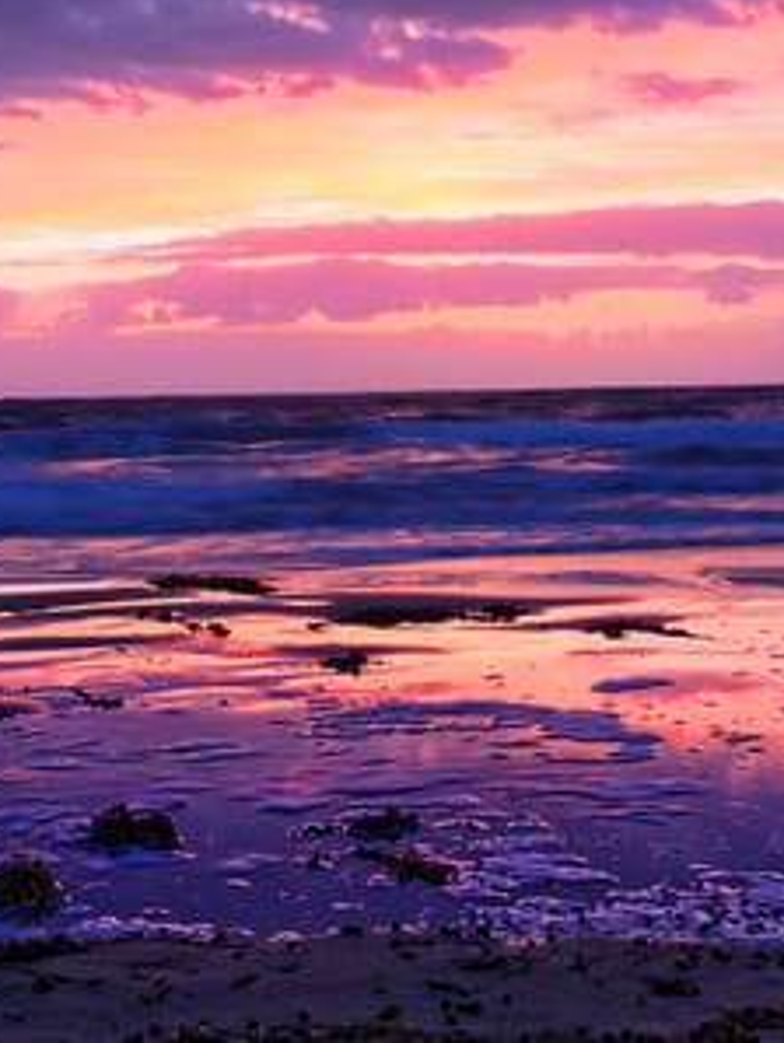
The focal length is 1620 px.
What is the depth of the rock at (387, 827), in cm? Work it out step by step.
Edges: (346, 834), (421, 820)
True size ≈ 35.5 cm
Apparent size = √((421 − 346)² + (834 − 820)²) = 76 px
Distance = focal length × true size / apparent size = 1620 × 35.5 / 76 = 756.7 cm
